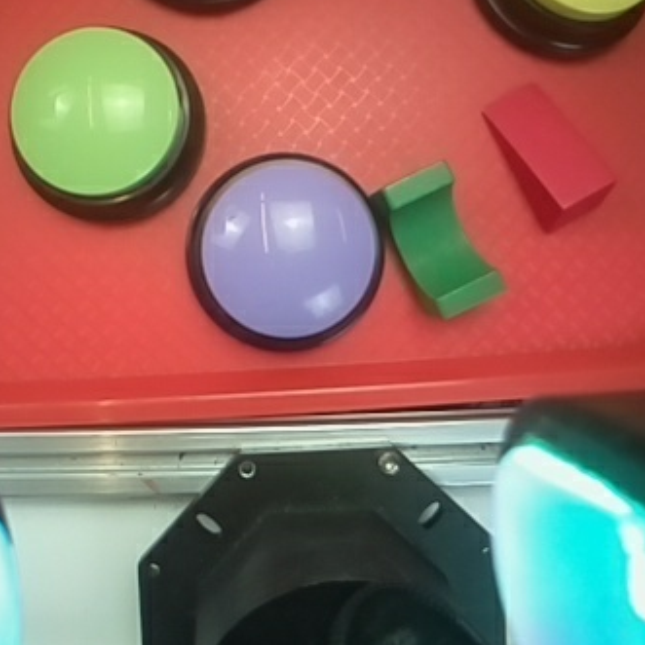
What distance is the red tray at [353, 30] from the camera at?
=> 30.6 cm
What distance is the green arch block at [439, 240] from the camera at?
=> 29.2 cm
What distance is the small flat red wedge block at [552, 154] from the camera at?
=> 28.9 cm
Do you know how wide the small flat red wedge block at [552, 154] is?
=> 3.5 cm
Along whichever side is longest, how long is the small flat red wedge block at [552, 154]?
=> 6.5 cm
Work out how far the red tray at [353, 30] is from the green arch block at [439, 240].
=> 10.9 cm
